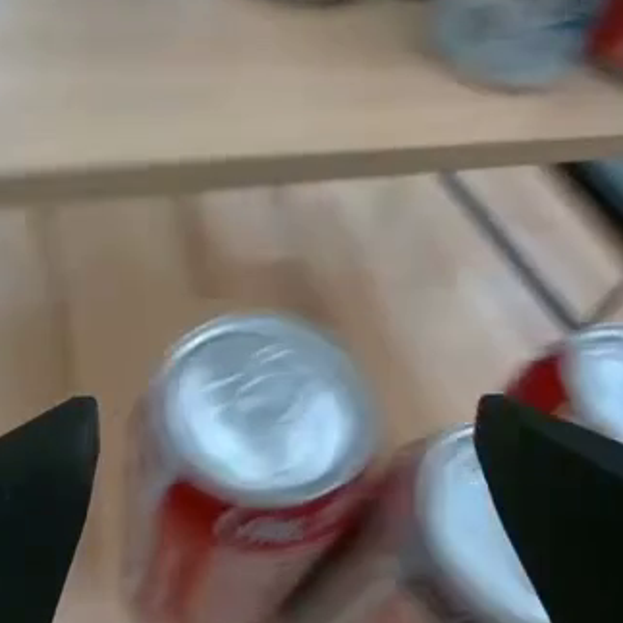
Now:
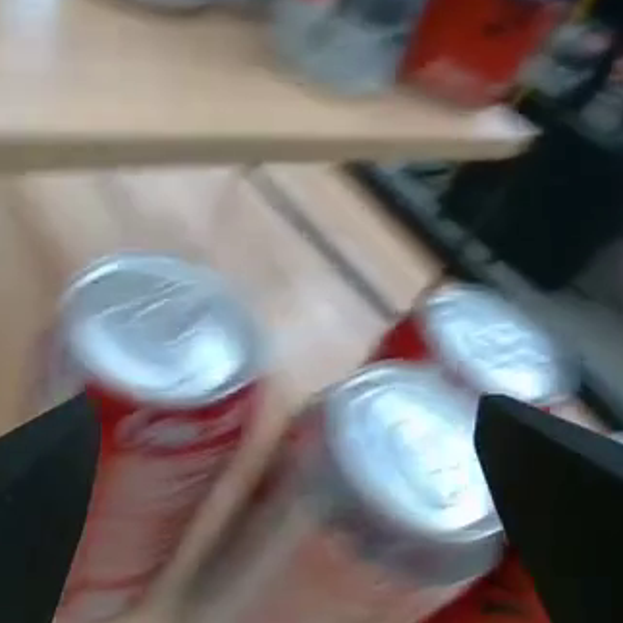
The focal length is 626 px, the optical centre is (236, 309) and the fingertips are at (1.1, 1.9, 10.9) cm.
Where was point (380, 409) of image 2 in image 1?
[473, 480]
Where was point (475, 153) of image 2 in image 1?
out of view
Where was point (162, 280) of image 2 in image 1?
[273, 344]
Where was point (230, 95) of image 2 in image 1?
[380, 98]
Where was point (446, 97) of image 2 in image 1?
out of view
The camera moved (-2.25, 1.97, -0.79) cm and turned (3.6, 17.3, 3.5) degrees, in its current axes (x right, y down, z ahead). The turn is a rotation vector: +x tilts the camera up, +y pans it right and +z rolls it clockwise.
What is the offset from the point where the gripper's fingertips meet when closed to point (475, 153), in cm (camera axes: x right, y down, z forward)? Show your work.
In image 1: out of view, so can't triangulate
Depth ≈ 30.7 cm
Right of the camera = (x − centre x) × depth / focal length = (475 − 236) × 30.7 / 626 = 11.7 cm
Down from the camera = (y − centre y) × depth / focal length = (153 − 309) × 30.7 / 626 = -7.7 cm
Offset = (right, down, depth) − fingertips = (11.7, -7.7, 30.7) − (1.1, 1.9, 10.9) = (10.6, -9.6, 19.8) cm
Would closing now pinch that exact spot? no
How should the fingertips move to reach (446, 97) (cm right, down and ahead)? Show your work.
In image 1: out of view, so can't triangulate
Depth ≈ 30.0 cm
Right of the camera = (x − centre x) × depth / focal length = (446 − 236) × 30.0 / 626 = 10.1 cm
Down from the camera = (y − centre y) × depth / focal length = (97 − 309) × 30.0 / 626 = -10.2 cm
Offset = (right, down, depth) − fingertips = (10.1, -10.2, 30.0) − (1.1, 1.9, 10.9) = (9.0, -12.1, 19.1) cm
Would closing now pinch that exact spot? no
